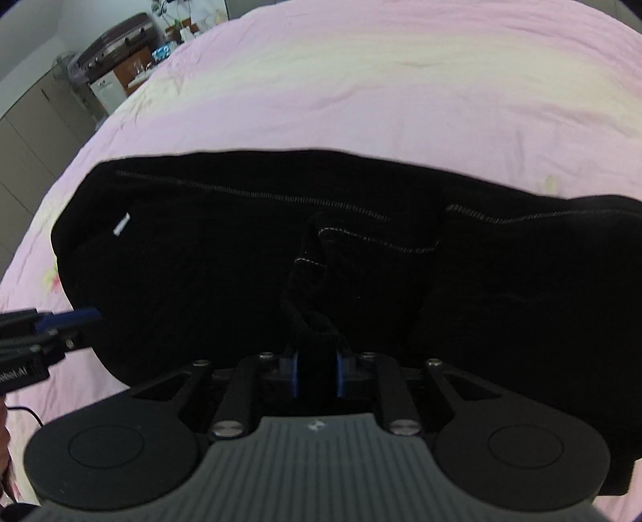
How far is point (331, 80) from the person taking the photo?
40.1 cm

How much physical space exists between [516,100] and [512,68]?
10.2cm

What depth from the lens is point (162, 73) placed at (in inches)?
27.34

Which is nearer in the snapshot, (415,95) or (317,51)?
(415,95)

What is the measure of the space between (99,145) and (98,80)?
4.671 ft

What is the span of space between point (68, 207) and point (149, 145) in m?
0.22

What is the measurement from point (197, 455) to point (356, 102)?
41.1 centimetres

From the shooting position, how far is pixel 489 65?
326 mm

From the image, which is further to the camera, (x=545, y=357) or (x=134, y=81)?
(x=134, y=81)

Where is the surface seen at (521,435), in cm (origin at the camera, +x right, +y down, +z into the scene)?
(4.4, 3.6, 4.7)

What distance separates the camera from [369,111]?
33.9 centimetres

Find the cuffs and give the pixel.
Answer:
[322, 257]

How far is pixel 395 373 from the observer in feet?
0.28

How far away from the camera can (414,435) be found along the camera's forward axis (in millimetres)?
54

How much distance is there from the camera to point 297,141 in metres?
0.34

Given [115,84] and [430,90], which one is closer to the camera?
[430,90]

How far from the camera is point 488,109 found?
0.29 meters

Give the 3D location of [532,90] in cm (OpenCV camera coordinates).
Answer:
(30.0, -25.1, 28.3)
